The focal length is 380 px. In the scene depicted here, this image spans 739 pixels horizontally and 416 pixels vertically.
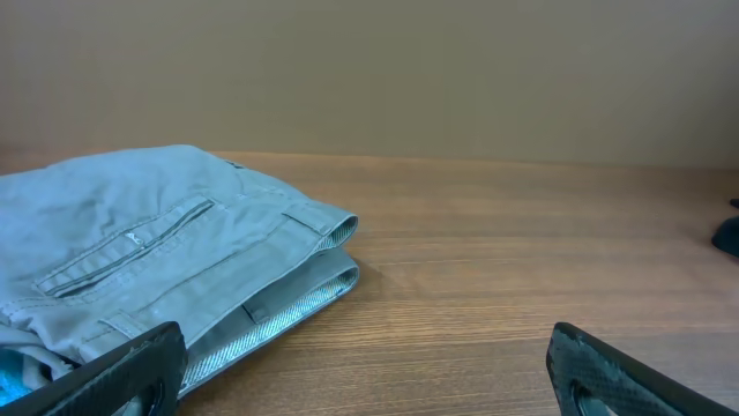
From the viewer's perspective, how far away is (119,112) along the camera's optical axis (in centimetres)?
55.1

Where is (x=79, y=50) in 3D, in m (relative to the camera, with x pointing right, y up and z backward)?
(-0.392, 0.213, -0.497)

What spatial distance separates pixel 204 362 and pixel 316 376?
0.271ft

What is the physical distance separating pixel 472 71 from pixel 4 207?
0.563 m

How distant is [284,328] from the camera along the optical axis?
284 millimetres

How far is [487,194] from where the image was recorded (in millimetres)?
557

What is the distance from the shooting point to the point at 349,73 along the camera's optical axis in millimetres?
555

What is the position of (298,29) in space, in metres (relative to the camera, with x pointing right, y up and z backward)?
(-0.100, 0.247, -0.514)

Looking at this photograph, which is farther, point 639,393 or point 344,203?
point 344,203

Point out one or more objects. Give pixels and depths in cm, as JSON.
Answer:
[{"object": "shorts", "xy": [150, 272], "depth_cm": 26.6}]

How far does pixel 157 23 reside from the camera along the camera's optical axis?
49.0 cm

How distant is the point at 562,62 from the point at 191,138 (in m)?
0.593

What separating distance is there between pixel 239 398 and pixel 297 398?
1.57 inches

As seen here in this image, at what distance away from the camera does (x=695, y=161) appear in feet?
2.352

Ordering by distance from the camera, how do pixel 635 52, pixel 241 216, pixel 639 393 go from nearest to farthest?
pixel 639 393, pixel 241 216, pixel 635 52

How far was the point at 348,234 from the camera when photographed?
34.0cm

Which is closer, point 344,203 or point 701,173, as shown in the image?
point 344,203

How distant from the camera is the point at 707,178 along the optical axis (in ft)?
2.296
